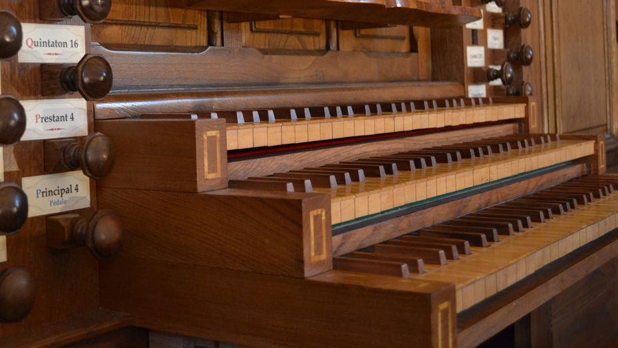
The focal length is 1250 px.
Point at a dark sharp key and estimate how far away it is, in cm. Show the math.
Location: (399, 258)
Endpoints: (342, 255), (423, 264)
Apparent size = √((423 - 342)² + (264 - 255)²) = 81 px
Physical size ≈ 7.4 cm
Depth = focal length × physical size / apparent size = 1250 × 7.4 / 81 = 114.2 cm
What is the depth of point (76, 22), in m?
1.246
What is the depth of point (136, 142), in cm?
122.2
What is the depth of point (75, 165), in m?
1.218
